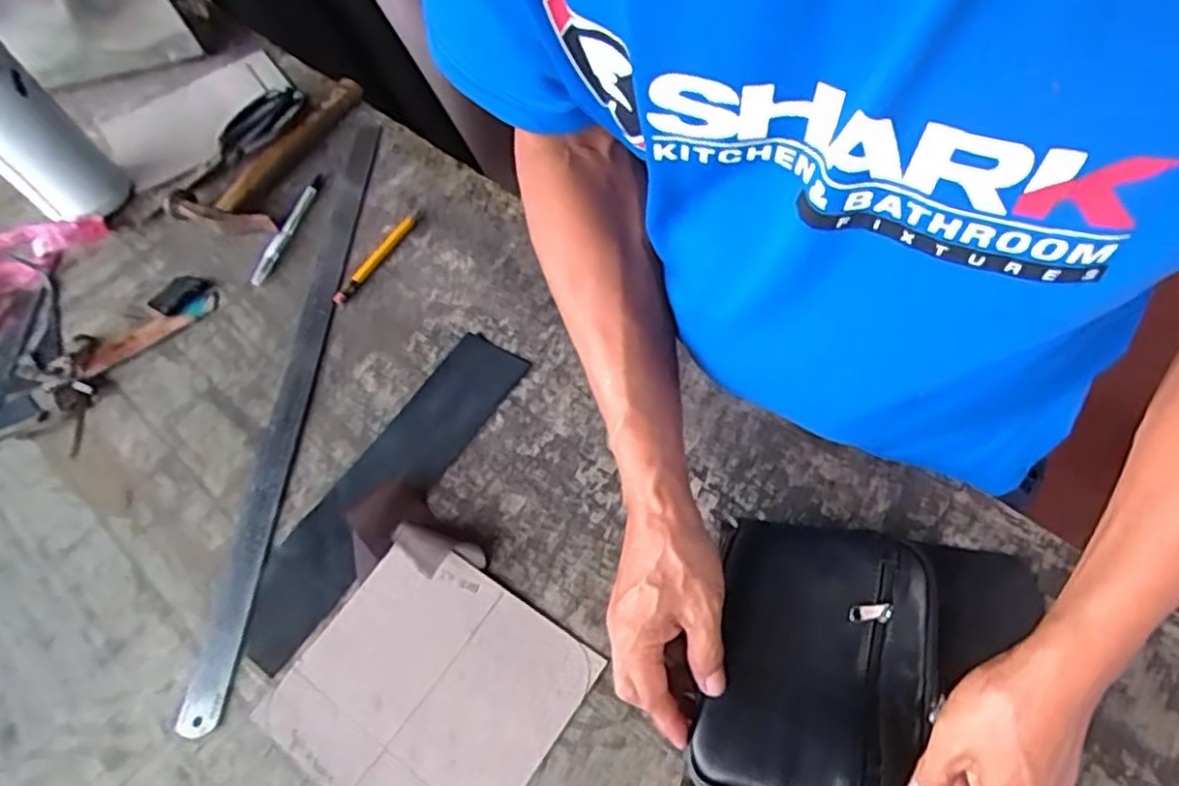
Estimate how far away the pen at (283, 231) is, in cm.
74.2
